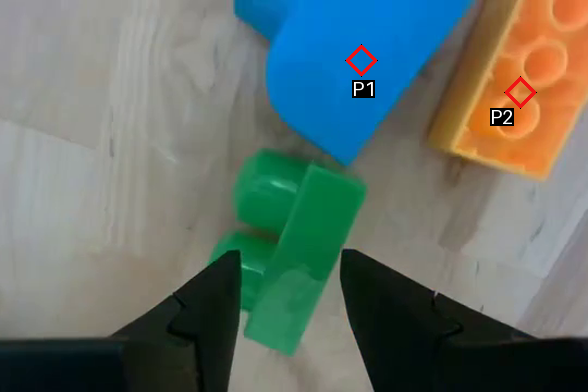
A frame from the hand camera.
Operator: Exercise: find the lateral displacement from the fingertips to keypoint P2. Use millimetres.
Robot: right by 69 millimetres
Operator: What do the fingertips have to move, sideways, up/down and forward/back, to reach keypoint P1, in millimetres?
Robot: right by 18 millimetres, up by 58 millimetres, forward by 4 millimetres
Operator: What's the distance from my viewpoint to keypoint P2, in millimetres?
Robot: 104 millimetres
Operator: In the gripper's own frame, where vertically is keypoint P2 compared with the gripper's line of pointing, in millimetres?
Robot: up by 50 millimetres
